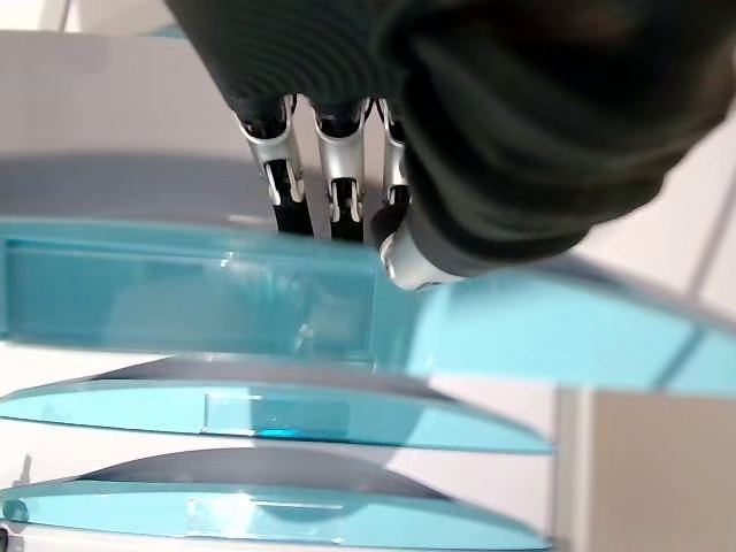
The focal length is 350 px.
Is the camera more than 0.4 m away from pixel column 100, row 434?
no
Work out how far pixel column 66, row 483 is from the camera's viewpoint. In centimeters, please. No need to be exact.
about 21 cm
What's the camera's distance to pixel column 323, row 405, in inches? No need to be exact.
about 8 in
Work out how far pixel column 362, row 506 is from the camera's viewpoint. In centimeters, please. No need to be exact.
about 21 cm
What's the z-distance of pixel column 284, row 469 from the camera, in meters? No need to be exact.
about 0.21 m
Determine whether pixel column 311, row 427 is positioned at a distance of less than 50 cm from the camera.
yes
